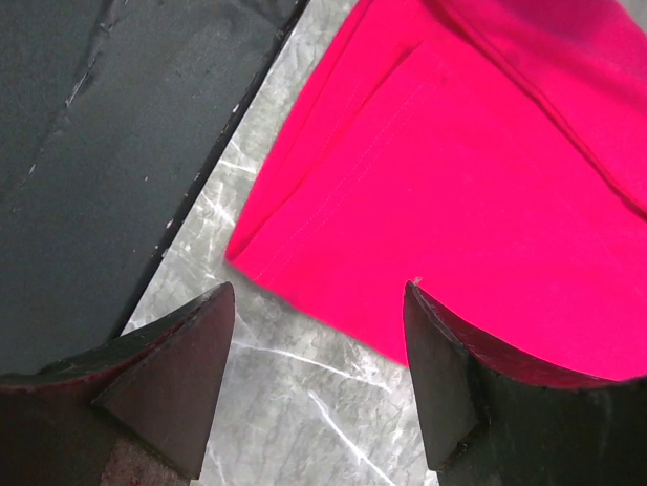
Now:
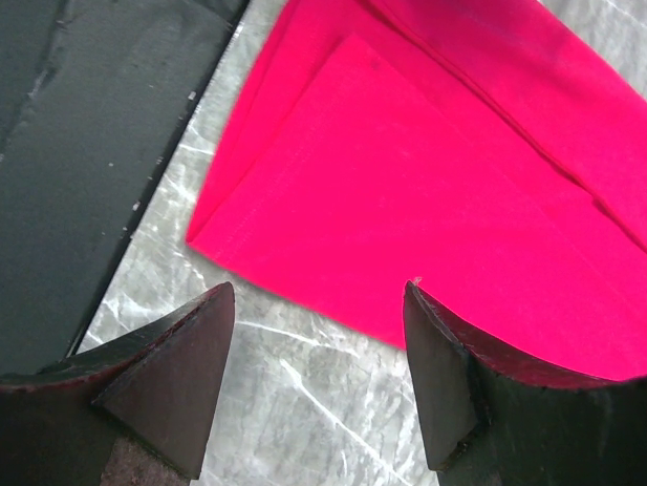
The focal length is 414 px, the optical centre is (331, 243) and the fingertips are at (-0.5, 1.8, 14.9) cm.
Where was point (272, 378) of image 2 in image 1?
[298, 409]
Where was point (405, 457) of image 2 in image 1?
out of view
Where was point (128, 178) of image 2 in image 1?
[163, 194]
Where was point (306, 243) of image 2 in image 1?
[348, 270]
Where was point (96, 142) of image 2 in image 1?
[132, 154]
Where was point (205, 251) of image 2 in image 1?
[247, 271]
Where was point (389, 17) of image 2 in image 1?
[466, 29]
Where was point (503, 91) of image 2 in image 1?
[579, 116]
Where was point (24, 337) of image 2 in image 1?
[48, 353]
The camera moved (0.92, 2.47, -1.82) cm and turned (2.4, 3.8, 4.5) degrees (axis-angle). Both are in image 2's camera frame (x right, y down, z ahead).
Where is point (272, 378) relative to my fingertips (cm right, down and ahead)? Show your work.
Match in image 1: (298, 409)
Lens distortion: small
Without the rotation = (298, 409) rotated by (-2.4, -3.8, -4.5) degrees = (284, 434)
Disparity in y = 434 - 378 = 56 px
Pixels from centre = 434 - 243 = 191 px
Depth = (focal length · move down - pixels from centre · move ahead) / disparity = (414 · 2.47 - 191 · (-1.82)) / 56 = (1022.58 - (-347.62)) / 56 = 1370.2 / 56 = 24.5 cm
Right of the camera = (x - centre x) · depth / focal length = (272 - 331) · 24.5 / 414 = -3.5 cm
Down from the camera = (y - centre y) · depth / focal length = (378 - 243) · 24.5 / 414 = 8.0 cm
Offset = (right, down, depth) - fingertips = (-3.5, 8.0, 24.5) - (-0.5, 1.8, 14.9) = (-3.0, 6.2, 9.6) cm
Would closing now pinch that exact spot? no
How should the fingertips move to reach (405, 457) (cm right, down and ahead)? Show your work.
Match in image 1: out of view, so can't triangulate
Estimated depth ≈ 28.1 cm
Right of the camera = (x - centre x) · depth / focal length = (405 - 331) · 28.1 / 414 = 5.0 cm
Down from the camera = (y - centre y) · depth / focal length = (457 - 243) · 28.1 / 414 = 14.5 cm
Offset = (right, down, depth) - fingertips = (5.0, 14.5, 28.1) - (-0.5, 1.8, 14.9) = (5.5, 12.7, 13.2) cm
Would closing now pinch that exact spot? no
